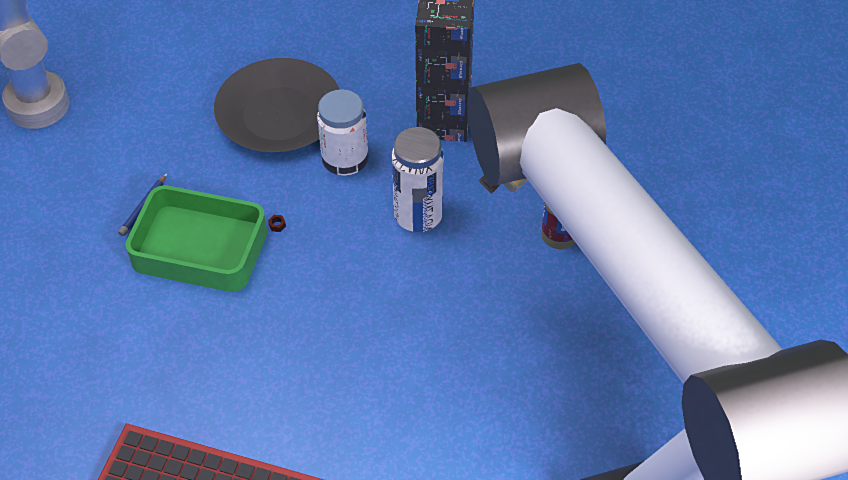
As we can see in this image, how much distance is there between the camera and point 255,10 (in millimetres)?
1857

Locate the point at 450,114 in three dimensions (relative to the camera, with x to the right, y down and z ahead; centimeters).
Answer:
(3.4, -16.2, 166.4)

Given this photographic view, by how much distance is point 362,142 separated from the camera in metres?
1.633

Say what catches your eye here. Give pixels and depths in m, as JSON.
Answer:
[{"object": "box", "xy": [444, 66], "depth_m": 1.595}, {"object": "tray", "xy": [197, 238], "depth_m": 1.607}]

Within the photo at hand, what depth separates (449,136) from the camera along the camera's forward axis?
1698 millimetres

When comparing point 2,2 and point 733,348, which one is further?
point 2,2

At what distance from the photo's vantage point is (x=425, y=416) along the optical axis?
1458 millimetres

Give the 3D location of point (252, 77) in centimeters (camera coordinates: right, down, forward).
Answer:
(-23.4, -22.1, 175.7)

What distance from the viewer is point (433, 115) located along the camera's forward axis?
1.669 m

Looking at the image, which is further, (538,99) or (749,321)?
(538,99)

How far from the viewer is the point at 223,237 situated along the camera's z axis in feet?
5.273

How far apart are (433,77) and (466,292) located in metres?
0.275

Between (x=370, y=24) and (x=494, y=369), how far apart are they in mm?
594

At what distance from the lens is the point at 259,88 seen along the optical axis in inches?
69.13

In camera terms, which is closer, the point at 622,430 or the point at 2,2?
the point at 622,430

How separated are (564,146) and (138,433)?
62.3 centimetres

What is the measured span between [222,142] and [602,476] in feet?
2.372

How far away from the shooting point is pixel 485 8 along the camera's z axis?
1.858 metres
